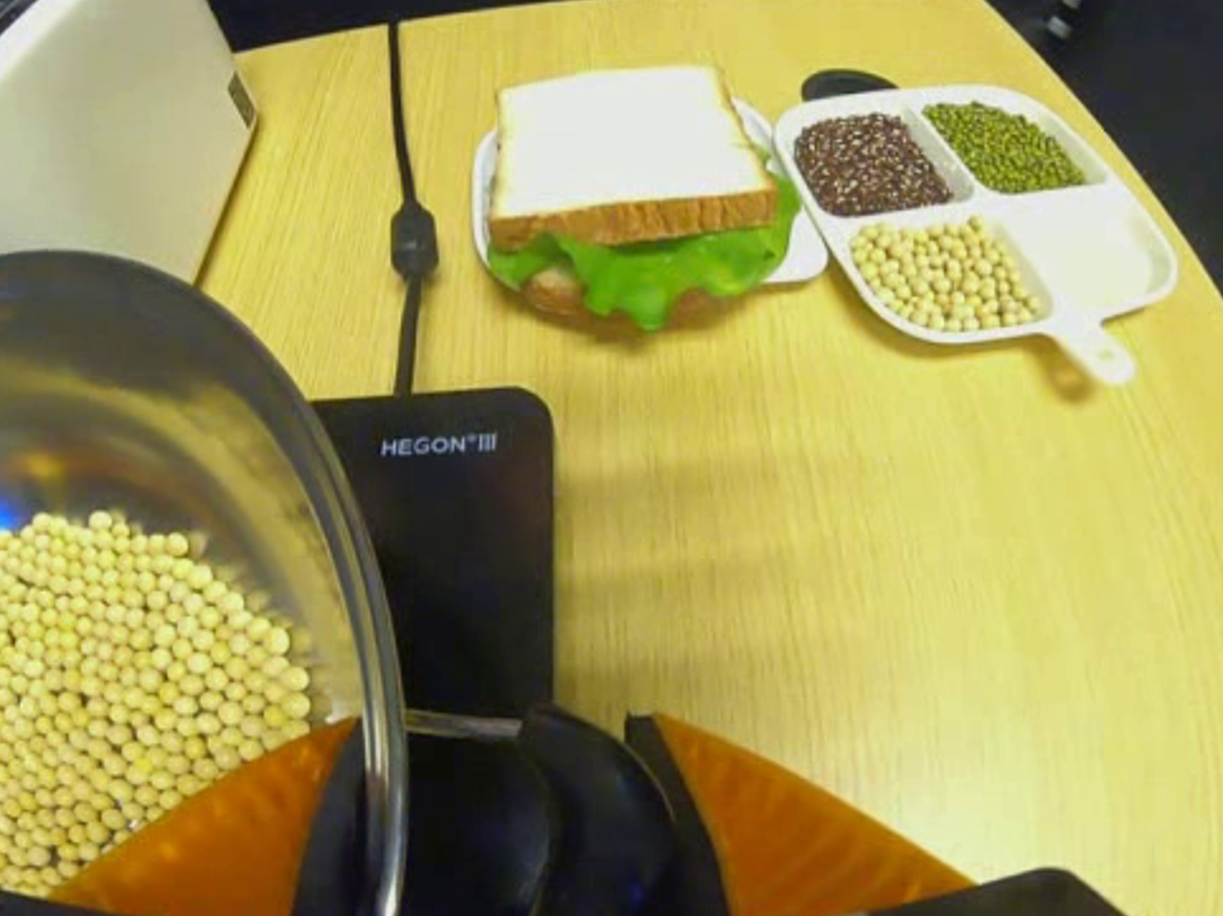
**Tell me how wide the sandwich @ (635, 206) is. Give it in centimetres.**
10.9 cm

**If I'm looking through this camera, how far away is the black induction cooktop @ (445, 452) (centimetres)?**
22.1 cm

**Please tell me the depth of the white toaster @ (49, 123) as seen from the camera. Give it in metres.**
0.251 m

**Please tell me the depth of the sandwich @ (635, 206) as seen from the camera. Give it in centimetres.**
26.7 cm

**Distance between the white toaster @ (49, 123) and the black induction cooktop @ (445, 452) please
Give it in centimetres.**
19.6 cm

